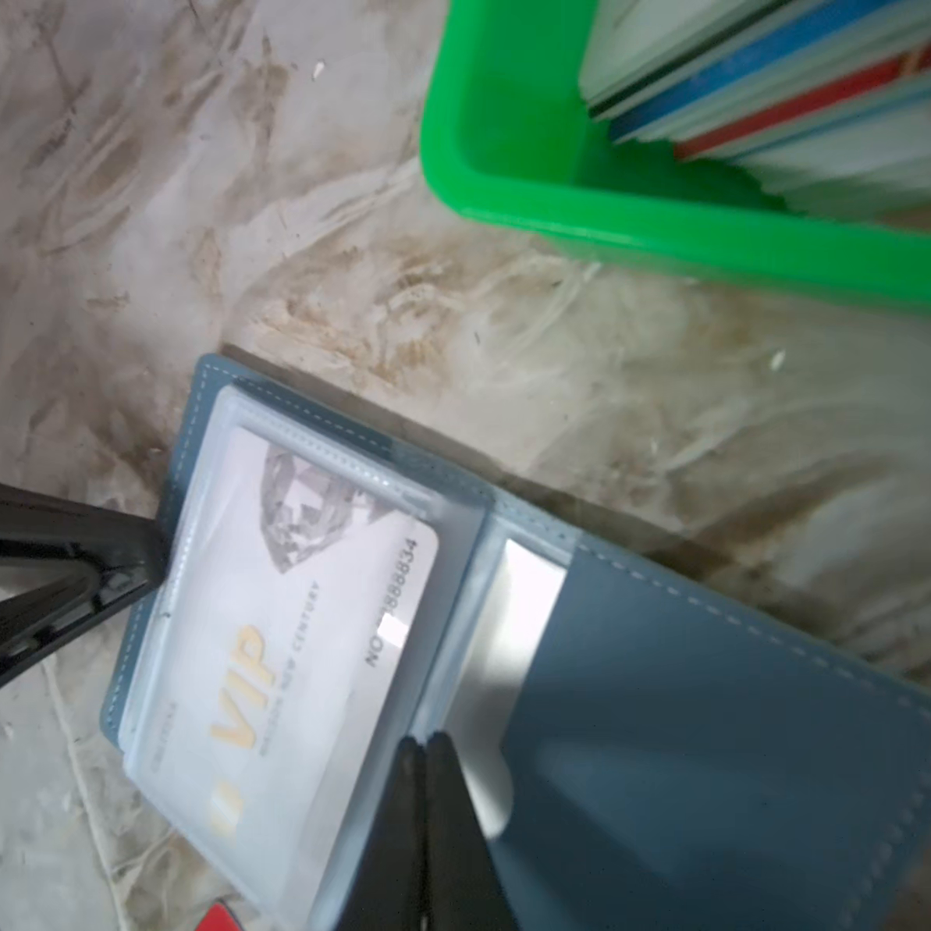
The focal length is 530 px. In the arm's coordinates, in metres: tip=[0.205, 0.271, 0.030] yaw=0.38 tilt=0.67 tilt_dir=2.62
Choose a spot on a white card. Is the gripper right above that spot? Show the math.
White card: pixel (305, 618)
Where the gripper would land: (462, 728)
Offset right in the image ≈ -0.027 m
Offset up in the image ≈ 0.022 m
Image right, in the arm's axes = (cos(yaw), sin(yaw)) = (cos(0.38), sin(0.38)) = (0.929, 0.371)
Image up, in the arm's axes = (-sin(yaw), cos(yaw)) = (-0.371, 0.929)
Move = offset right * image right + offset up * image up = -0.027 * (0.929, 0.371) + 0.022 * (-0.371, 0.929) = (-0.033, 0.010) m
New position = tip + move = (0.205, 0.271) + (-0.033, 0.010) = (0.172, 0.281) m
Distance to move = sqrt((-0.033)^2 + 0.010^2) = 0.034 m
Lined up (within 0.02 m)? 0.034 >= 0.02, so no
